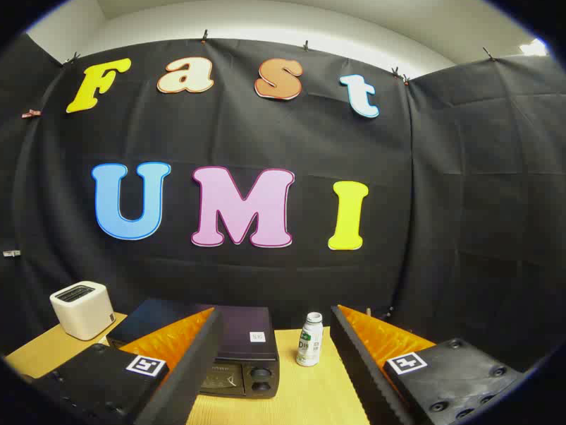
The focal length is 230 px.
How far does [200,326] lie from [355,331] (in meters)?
0.09

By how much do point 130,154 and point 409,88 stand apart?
1.48 meters

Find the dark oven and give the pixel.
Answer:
(239, 352)

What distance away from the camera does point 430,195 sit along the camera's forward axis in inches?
37.31

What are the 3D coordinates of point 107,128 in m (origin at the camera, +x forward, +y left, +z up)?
(0.693, 0.729, 0.401)

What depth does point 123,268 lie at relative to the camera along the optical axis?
27.71 inches

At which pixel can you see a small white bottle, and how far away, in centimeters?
(309,339), 48.2 centimeters

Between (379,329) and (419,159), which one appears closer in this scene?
(379,329)

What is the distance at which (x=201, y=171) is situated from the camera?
2.568ft

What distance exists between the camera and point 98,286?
576 millimetres

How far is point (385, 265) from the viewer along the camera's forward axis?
0.96m

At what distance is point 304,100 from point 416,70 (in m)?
0.96

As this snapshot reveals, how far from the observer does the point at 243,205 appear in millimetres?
816

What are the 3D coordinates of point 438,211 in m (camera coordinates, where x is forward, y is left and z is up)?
(0.902, -0.721, 0.006)

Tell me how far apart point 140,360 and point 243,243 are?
0.76 meters

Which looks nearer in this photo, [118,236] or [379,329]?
[379,329]

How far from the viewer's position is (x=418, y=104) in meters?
0.99

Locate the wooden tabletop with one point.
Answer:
(303, 391)

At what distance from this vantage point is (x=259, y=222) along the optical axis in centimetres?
82.8

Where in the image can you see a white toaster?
(82,309)
